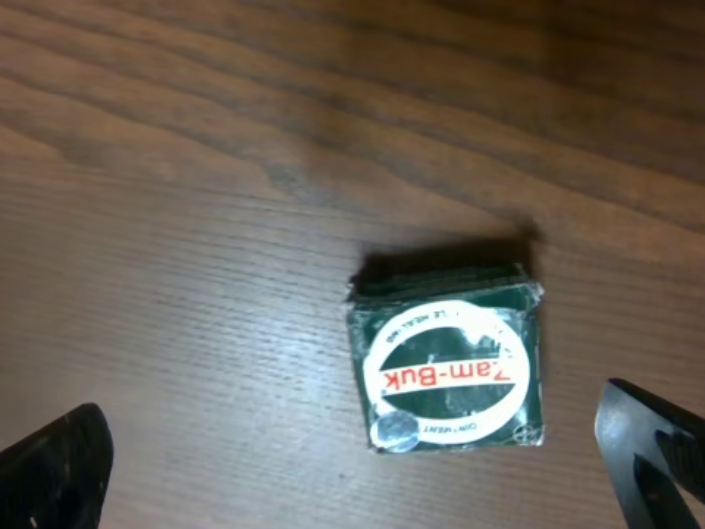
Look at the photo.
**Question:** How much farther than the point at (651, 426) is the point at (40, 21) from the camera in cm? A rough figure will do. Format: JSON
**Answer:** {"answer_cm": 9}

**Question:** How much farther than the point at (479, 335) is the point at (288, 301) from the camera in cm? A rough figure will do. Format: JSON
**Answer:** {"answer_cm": 3}

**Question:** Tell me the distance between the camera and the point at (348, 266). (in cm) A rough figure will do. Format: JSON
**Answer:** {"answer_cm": 18}

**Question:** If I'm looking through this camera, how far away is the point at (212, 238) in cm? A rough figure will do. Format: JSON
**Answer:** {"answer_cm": 19}

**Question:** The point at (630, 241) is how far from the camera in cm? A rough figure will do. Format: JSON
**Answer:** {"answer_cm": 17}

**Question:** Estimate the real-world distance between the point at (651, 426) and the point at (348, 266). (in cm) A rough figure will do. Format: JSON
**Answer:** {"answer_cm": 12}

